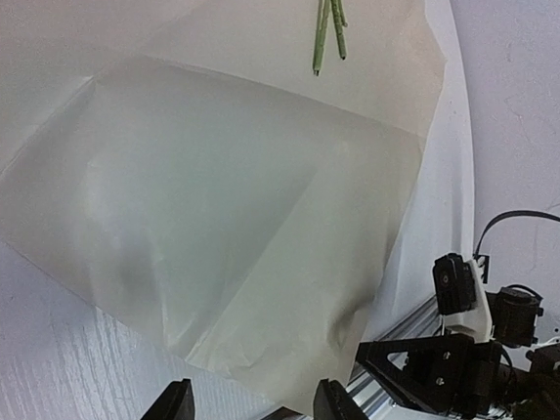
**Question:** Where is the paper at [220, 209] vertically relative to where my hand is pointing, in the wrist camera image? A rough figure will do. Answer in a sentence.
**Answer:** You need 2cm up.

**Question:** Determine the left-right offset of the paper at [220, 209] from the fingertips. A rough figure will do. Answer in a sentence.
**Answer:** I'd say 2cm to the left.

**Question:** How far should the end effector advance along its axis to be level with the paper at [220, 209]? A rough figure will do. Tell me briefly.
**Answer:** About 10cm, forward only.

